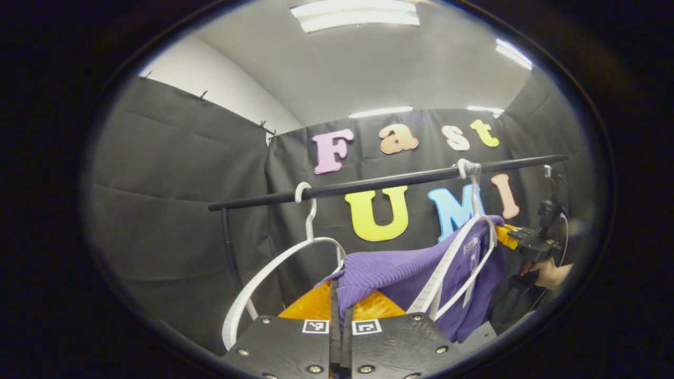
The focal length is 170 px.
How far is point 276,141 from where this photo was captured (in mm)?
1212

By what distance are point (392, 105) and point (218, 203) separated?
2.757 meters

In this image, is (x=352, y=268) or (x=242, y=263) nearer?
(x=352, y=268)

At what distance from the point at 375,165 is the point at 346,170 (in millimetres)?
171

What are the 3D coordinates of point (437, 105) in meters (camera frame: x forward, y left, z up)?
(2.013, -1.621, 1.558)

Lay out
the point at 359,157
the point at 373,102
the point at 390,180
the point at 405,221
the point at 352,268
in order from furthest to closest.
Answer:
the point at 373,102 → the point at 359,157 → the point at 405,221 → the point at 390,180 → the point at 352,268

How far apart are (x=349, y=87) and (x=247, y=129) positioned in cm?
165.7

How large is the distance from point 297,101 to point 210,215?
7.205 ft

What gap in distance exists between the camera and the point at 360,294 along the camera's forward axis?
8.8 cm

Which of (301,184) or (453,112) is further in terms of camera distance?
(453,112)

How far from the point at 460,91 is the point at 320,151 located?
94.02 inches

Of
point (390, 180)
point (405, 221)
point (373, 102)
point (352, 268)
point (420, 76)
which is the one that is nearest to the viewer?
point (352, 268)

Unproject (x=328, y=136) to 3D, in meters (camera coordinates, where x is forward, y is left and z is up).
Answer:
(1.090, 0.054, 0.416)

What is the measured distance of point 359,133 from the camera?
103.9cm

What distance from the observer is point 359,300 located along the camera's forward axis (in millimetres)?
86

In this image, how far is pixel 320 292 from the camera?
0.096 m

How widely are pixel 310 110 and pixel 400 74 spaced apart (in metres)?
1.521

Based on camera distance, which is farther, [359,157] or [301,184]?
[359,157]

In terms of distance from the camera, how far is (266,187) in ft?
3.625

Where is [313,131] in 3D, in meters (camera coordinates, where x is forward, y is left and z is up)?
(1.149, 0.173, 0.484)

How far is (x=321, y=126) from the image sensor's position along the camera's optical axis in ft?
3.765

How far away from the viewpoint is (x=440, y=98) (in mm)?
1840

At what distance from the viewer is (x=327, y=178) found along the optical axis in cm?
98.5
